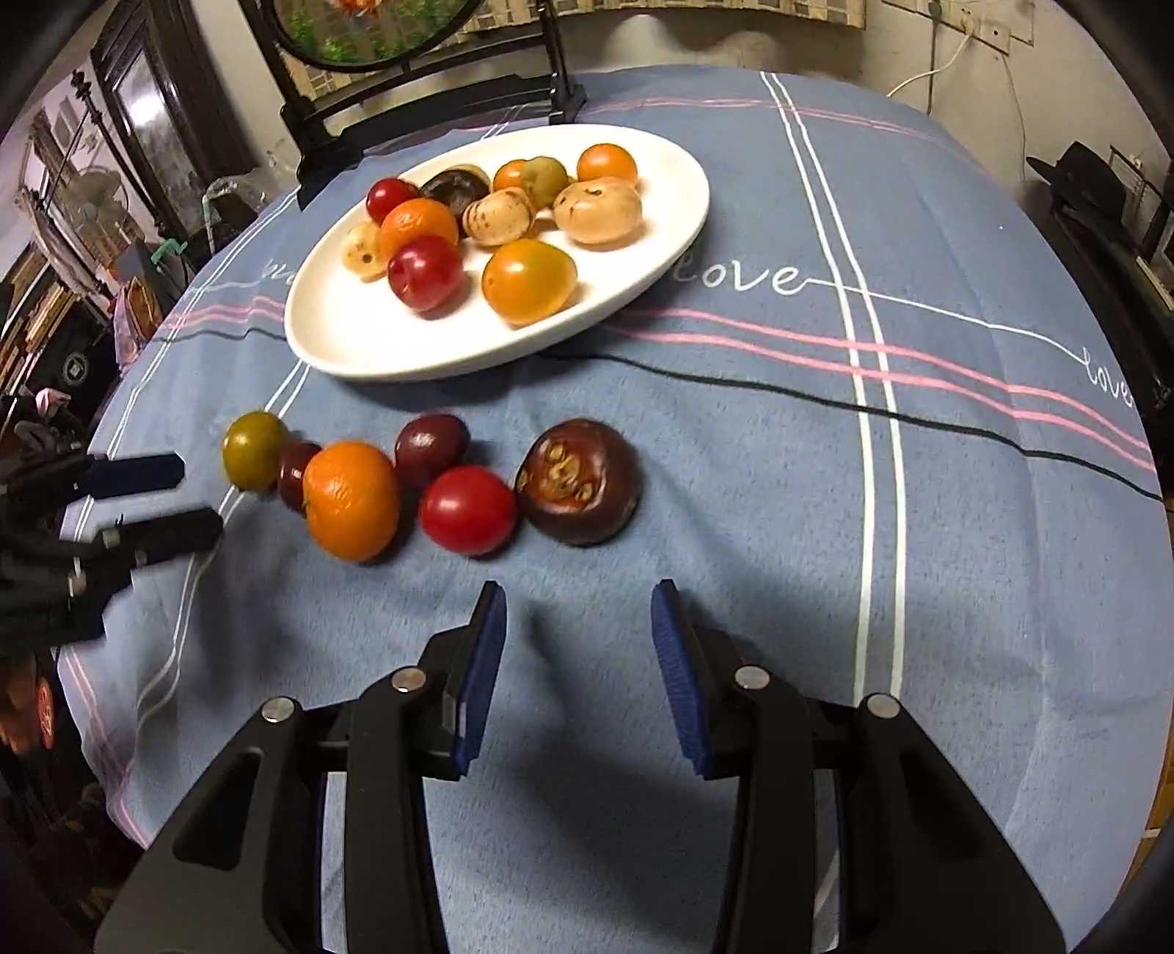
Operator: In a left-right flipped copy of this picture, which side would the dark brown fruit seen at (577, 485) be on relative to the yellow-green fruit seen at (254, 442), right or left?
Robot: Left
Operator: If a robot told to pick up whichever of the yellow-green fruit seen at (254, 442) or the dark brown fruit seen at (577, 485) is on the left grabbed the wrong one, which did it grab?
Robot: The dark brown fruit
